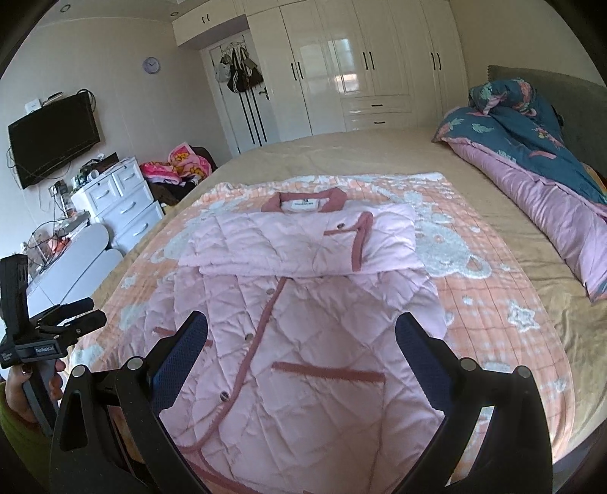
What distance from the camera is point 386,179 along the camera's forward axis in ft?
2.395

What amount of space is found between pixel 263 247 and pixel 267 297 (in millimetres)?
95

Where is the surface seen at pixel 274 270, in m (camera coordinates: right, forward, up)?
(-0.049, 0.416, -0.036)

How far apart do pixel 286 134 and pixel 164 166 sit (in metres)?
1.483

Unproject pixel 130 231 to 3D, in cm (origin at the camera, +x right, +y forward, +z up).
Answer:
(-122.2, 132.7, 13.2)

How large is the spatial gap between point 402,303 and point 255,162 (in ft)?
4.032

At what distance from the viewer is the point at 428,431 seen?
154 millimetres

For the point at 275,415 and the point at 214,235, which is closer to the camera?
the point at 275,415

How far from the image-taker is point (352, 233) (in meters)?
0.391

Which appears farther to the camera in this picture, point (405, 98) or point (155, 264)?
point (405, 98)

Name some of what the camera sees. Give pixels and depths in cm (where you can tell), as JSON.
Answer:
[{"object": "blue-and-pink duvet", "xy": [531, 163]}, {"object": "tan bed", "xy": [342, 152], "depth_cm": 111.6}]

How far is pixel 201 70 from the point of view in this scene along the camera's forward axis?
94.38 inches

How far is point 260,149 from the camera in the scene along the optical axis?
1.626 meters

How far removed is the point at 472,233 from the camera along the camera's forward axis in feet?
1.390

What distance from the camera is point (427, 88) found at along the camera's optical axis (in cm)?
184.7

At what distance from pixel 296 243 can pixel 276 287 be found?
0.087 m

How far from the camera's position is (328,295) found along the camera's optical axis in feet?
1.191

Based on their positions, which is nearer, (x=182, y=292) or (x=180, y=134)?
(x=182, y=292)
